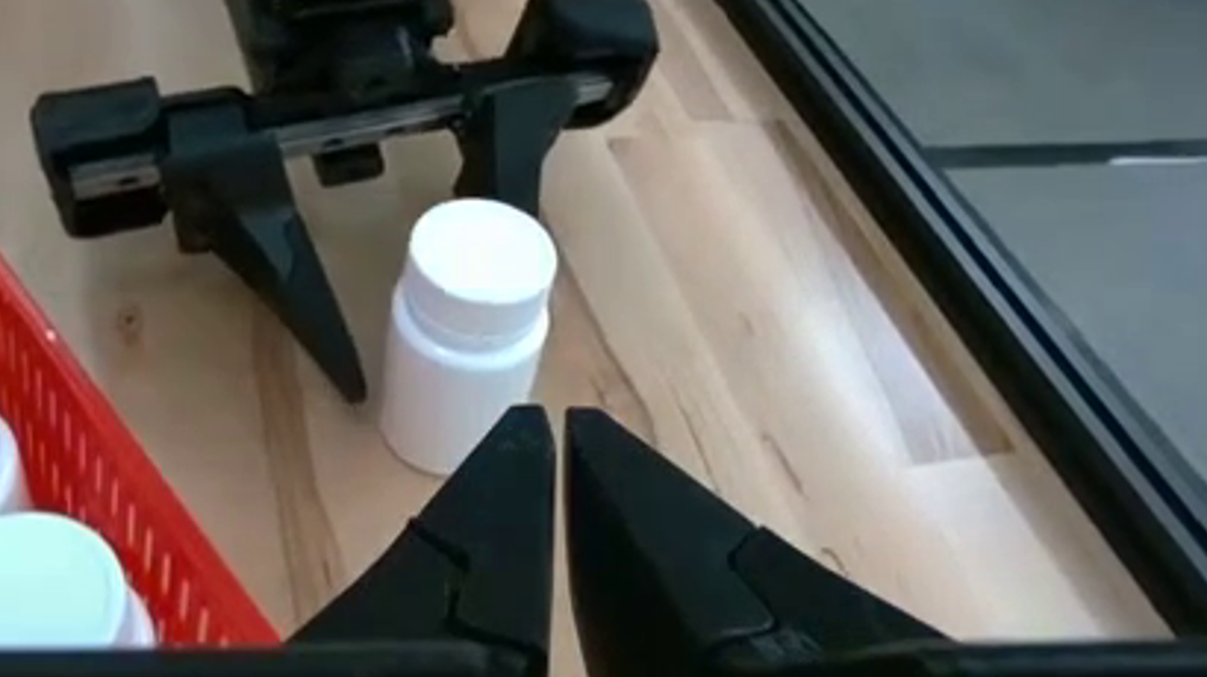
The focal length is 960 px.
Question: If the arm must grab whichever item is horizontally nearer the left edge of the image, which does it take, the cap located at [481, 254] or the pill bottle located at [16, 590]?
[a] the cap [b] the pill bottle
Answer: [b] the pill bottle

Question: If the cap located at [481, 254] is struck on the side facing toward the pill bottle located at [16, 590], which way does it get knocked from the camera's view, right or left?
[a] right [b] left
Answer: [a] right

